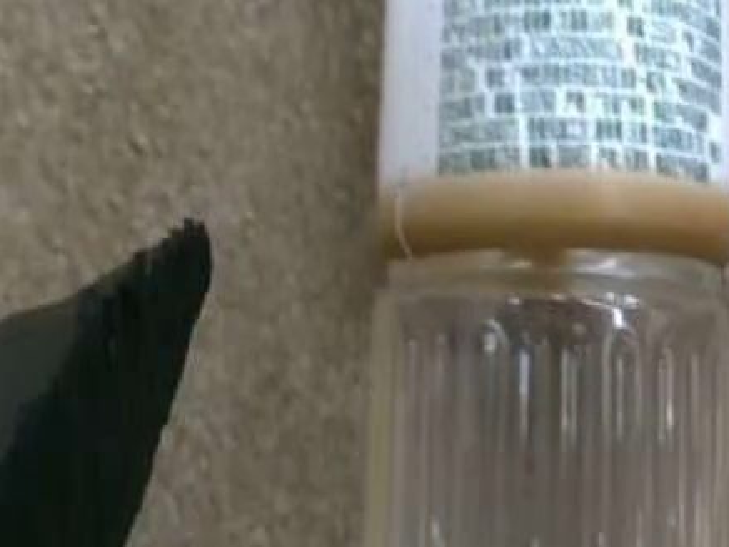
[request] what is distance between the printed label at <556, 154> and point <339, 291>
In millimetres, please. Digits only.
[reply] 71
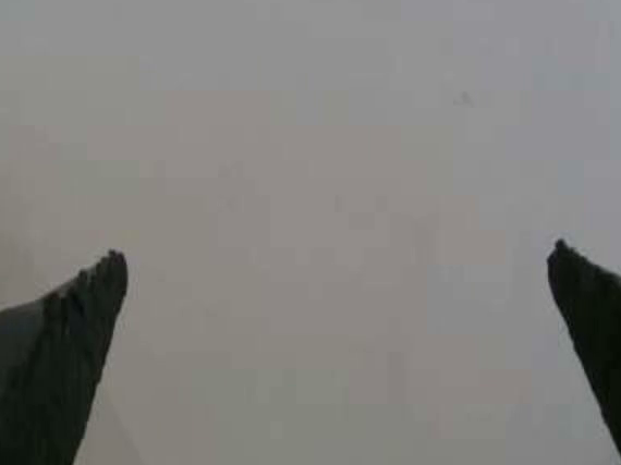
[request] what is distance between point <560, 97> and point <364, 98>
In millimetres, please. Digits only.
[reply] 472
